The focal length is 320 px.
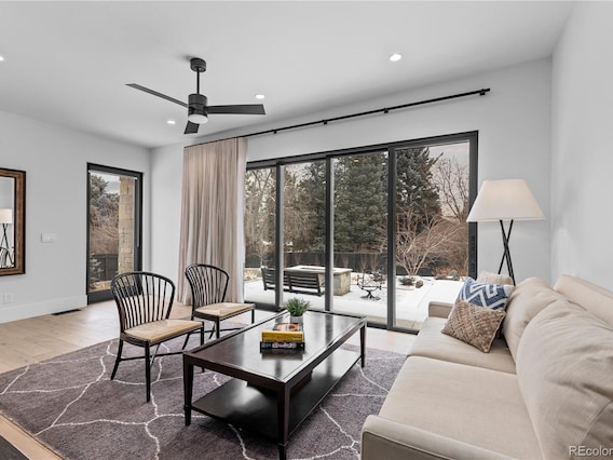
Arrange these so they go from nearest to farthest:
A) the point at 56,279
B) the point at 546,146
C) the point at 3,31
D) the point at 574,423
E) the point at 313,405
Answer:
the point at 574,423
the point at 313,405
the point at 3,31
the point at 546,146
the point at 56,279

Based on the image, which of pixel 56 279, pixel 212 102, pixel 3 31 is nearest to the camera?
pixel 3 31

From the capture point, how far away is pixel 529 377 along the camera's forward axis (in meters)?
1.30

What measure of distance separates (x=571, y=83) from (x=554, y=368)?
2.29 m

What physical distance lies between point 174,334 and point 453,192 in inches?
121

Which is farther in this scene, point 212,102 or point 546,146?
point 212,102

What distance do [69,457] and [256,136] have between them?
406 centimetres

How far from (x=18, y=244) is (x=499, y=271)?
5696mm

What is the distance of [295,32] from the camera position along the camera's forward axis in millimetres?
2543

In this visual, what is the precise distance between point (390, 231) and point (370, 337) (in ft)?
3.98

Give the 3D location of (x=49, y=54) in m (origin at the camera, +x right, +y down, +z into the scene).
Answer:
(-2.27, -1.55, 2.75)

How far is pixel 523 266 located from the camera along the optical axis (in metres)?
3.12

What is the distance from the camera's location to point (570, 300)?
1739mm

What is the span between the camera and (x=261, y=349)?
2.05 meters

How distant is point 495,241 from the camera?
3248 millimetres

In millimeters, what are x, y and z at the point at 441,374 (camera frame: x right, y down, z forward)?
(682, 728, 1662)

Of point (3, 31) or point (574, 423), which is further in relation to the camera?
point (3, 31)

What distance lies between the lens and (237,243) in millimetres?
4723

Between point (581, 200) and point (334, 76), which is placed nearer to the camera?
point (581, 200)

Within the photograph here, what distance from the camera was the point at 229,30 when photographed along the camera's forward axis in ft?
8.17

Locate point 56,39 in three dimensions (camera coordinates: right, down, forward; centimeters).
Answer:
(-203, -154, 253)

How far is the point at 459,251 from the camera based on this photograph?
3.51m

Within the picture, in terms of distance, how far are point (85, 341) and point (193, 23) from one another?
3313mm
